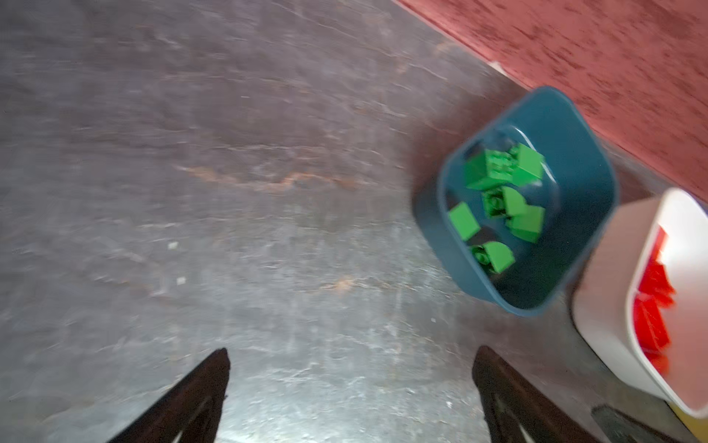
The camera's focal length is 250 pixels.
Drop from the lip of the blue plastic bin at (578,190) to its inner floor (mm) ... 63 millimetres
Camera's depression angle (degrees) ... 70°
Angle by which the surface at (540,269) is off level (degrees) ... 84°
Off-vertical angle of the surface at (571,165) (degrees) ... 6°
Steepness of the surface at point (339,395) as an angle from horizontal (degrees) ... 0°
